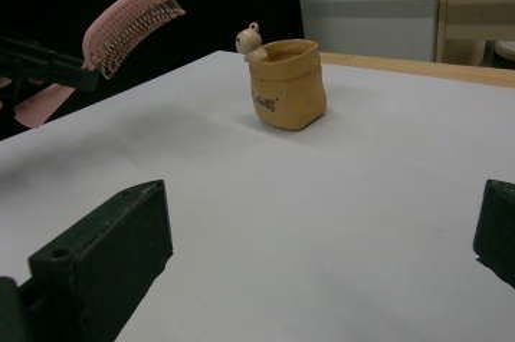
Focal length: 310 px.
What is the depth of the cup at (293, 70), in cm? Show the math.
Physical size ≈ 7.7 cm
Endpoints: (250, 84), (320, 63)
Size in the image = √((320 - 250)² + (84 - 63)²) = 73 px
Distance from the camera = focal length · physical size / size in the image = 310 · 7.7 / 73 = 32.7 cm
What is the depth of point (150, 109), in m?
0.480
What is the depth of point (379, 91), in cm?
38.0
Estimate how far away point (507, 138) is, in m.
0.259
